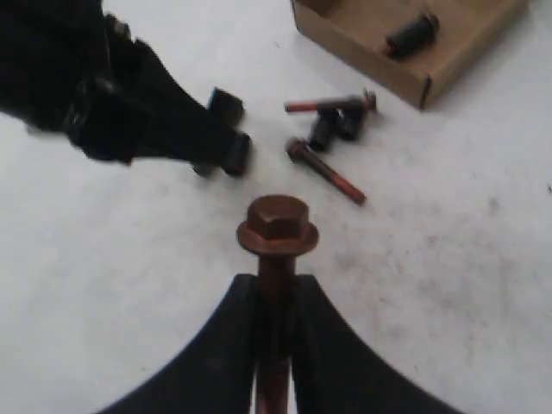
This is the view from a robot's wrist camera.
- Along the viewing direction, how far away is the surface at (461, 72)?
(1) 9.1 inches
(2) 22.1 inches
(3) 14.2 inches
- 3
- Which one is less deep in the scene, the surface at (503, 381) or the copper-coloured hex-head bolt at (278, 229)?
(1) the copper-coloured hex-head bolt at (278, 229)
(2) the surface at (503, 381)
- 1
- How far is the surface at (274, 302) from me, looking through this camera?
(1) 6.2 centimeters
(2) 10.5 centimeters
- 2
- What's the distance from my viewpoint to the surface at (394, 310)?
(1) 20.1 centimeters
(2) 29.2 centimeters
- 2
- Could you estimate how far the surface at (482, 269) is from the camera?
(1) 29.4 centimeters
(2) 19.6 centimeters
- 1
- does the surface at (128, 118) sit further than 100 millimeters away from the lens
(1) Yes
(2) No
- 1
